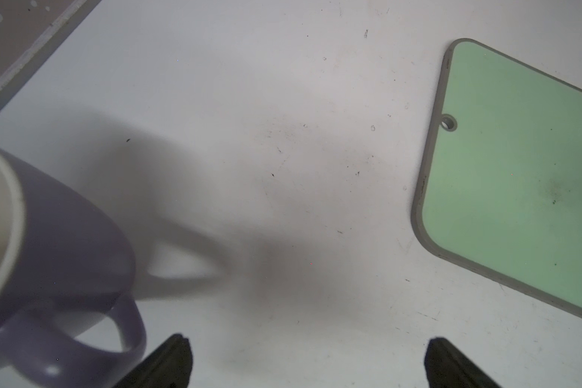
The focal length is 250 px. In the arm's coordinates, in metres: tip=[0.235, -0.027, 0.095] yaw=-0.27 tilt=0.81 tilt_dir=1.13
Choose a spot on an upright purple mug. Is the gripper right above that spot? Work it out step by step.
Upright purple mug: at (64, 256)
Going straight down, the gripper lands at: (291, 324)
Error right in the image ≈ -0.096 m
Error up in the image ≈ 0.031 m
Image right, in the arm's axes = (cos(yaw), sin(yaw)) = (cos(-0.27), sin(-0.27)) = (0.964, -0.267)
Image up, in the arm's axes = (-sin(yaw), cos(yaw)) = (0.267, 0.964)
Move = error right × image right + error up × image up = -0.096 × (0.964, -0.267) + 0.031 × (0.267, 0.964) = (-0.084, 0.056) m
Goal = tip + move = (0.235, -0.027) + (-0.084, 0.056) = (0.151, 0.029) m
Length of the move = √((-0.084)² + 0.056²) = 0.101 m
Lined up (within 0.02 m)? 0.101 ≥ 0.02, so no
